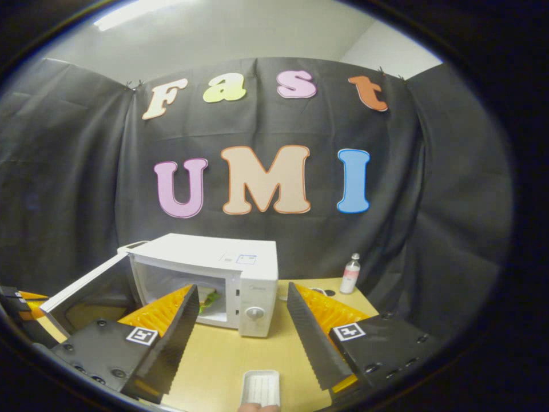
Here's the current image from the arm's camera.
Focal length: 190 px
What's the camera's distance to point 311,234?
0.756m
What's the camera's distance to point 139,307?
0.373m
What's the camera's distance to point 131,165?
0.737m
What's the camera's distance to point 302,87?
0.710m
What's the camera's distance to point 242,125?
0.728m
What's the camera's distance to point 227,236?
0.764m
